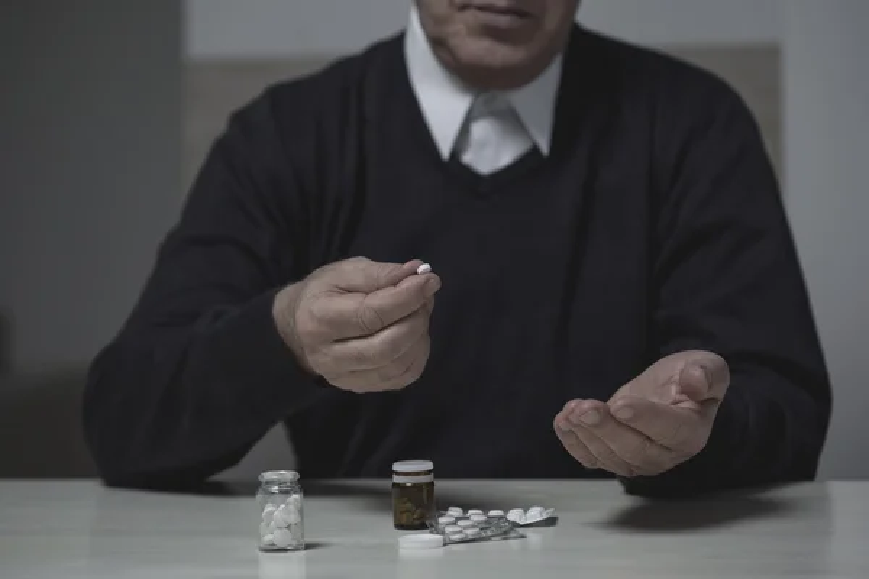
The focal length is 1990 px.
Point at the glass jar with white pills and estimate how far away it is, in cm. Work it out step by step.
Position in the image: (280, 511)
Edge pixels: (278, 471), (283, 550)
Apparent size = √((283 − 278)² + (550 − 471)²) = 79 px
True size ≈ 5.7 cm
Distance from the camera = focal length × true size / apparent size = 1990 × 5.7 / 79 = 143.6 cm
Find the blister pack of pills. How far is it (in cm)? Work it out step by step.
Position in the image: (472, 526)
Edge pixels: (429, 524), (514, 527)
Apparent size = √((514 − 429)² + (527 − 524)²) = 85 px
True size ≈ 6.3 cm
Distance from the camera = focal length × true size / apparent size = 1990 × 6.3 / 85 = 147.5 cm
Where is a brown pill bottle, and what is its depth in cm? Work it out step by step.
Position in the image: (413, 494)
Edge pixels: (410, 530), (414, 461)
Apparent size = √((414 − 410)² + (530 − 461)²) = 69 px
True size ≈ 5.2 cm
Distance from the camera = focal length × true size / apparent size = 1990 × 5.2 / 69 = 150.0 cm
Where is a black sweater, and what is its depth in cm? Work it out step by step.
Position in the image: (507, 271)
Edge pixels: (102, 352), (791, 254)
Apparent size = √((791 − 102)² + (352 − 254)²) = 696 px
True size ≈ 67.8 cm
Distance from the camera = focal length × true size / apparent size = 1990 × 67.8 / 696 = 193.9 cm
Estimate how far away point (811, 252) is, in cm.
241.2
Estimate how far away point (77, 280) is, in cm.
253.6
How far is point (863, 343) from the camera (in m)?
2.411
